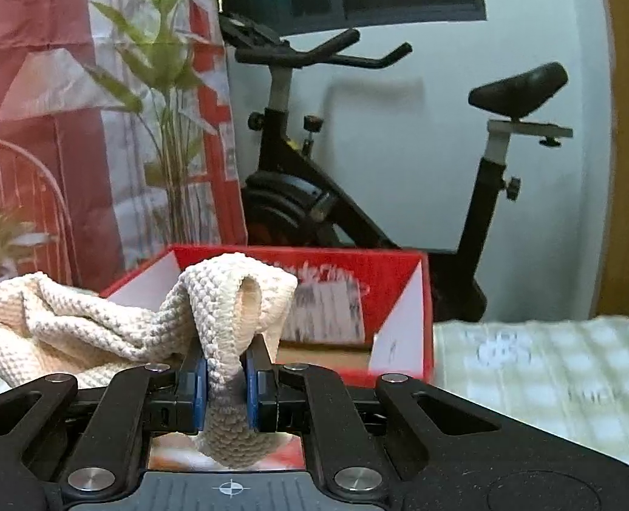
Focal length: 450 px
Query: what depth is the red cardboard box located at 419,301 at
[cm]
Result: 40.4
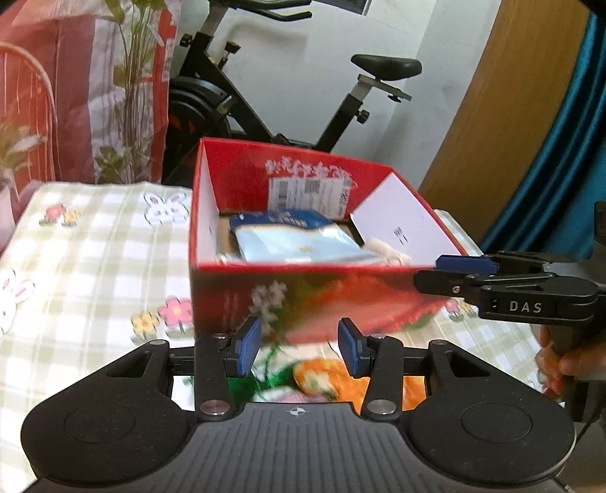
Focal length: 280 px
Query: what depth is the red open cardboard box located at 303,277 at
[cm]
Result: 21.7
